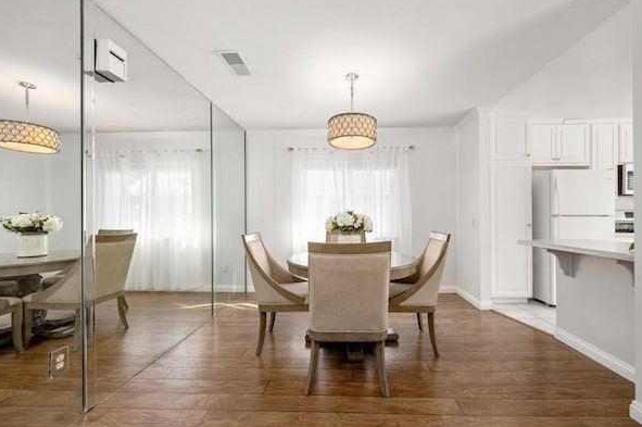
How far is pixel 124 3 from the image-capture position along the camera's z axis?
6.78 feet

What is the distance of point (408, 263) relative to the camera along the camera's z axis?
2622mm

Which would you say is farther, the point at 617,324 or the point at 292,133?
the point at 292,133

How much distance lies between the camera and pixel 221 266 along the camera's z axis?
12.7 feet

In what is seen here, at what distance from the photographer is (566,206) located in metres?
3.99

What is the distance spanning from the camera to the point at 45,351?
65.1 inches

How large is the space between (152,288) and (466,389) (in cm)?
226

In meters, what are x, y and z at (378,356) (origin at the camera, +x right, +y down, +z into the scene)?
(0.34, 0.85, 2.05)

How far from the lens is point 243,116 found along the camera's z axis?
4.32 m

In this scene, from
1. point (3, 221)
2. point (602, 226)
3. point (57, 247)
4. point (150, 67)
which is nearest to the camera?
point (3, 221)

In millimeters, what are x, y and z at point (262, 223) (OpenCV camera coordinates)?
(-838, 143, 4993)

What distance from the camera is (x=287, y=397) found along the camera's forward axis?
2.02 metres

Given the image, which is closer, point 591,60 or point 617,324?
point 617,324

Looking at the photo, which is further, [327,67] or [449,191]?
[449,191]

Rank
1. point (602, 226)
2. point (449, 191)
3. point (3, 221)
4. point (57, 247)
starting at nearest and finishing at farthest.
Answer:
point (3, 221)
point (57, 247)
point (602, 226)
point (449, 191)

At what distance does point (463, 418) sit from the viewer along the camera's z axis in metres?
1.79

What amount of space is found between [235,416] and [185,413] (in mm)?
280

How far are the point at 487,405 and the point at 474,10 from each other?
7.61ft

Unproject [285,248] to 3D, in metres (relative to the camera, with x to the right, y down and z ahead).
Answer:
(-0.51, 0.50, 4.94)

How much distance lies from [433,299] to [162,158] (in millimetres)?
2377

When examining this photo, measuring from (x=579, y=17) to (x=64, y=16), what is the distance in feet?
9.87

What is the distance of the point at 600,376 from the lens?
2236 mm

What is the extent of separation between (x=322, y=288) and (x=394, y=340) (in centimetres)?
126
